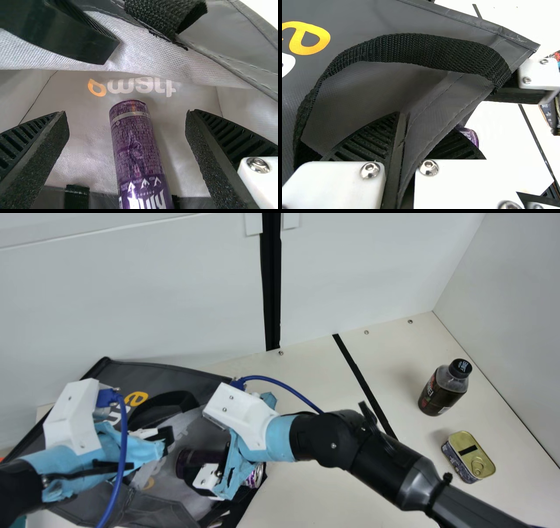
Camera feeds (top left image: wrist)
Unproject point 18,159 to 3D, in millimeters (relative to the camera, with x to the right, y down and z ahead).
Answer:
(-50, 23, 70)

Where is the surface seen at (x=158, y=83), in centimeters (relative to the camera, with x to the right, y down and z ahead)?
(3.2, -3.4, 28.2)

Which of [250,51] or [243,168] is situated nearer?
[243,168]

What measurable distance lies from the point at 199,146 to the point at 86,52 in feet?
0.29

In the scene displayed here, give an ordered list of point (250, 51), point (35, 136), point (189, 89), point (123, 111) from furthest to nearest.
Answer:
point (189, 89) → point (123, 111) → point (250, 51) → point (35, 136)

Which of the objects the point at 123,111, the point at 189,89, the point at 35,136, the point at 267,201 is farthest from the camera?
the point at 189,89

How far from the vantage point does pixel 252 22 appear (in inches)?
5.73

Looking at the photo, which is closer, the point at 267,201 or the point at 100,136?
the point at 267,201

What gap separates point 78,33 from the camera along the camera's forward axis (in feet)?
0.32

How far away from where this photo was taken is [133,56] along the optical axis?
0.420 feet

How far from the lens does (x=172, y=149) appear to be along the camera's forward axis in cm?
22.6

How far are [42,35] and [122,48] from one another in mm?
55

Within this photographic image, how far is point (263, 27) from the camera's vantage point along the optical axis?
134 millimetres

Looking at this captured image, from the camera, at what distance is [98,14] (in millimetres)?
113

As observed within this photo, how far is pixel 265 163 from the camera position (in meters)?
0.06

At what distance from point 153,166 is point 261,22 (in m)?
0.17

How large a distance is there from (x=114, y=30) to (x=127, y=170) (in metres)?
0.14

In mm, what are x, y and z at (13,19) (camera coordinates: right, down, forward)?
(-59, -40, 79)

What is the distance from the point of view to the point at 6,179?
62 mm

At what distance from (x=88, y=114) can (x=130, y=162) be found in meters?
0.11

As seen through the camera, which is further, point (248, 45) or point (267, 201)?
point (248, 45)

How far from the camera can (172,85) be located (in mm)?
276

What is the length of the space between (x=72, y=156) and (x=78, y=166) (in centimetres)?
1.5
